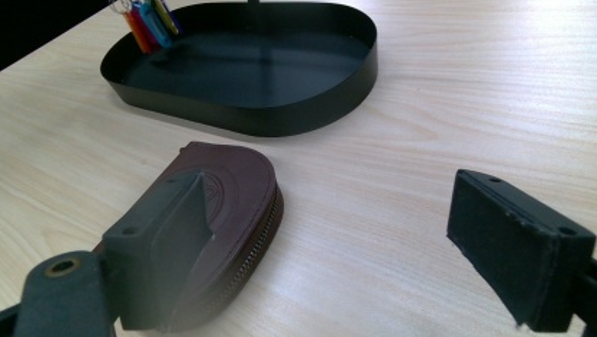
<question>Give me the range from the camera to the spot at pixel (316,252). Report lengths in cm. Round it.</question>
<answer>17 cm.</answer>
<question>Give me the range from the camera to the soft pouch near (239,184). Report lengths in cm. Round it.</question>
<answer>18 cm.</answer>
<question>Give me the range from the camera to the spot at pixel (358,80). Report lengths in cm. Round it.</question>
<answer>23 cm.</answer>
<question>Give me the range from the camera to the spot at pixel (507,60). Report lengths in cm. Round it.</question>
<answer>24 cm.</answer>
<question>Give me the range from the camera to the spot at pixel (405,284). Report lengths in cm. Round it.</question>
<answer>15 cm.</answer>
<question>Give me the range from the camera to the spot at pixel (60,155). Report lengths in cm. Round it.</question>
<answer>29 cm.</answer>
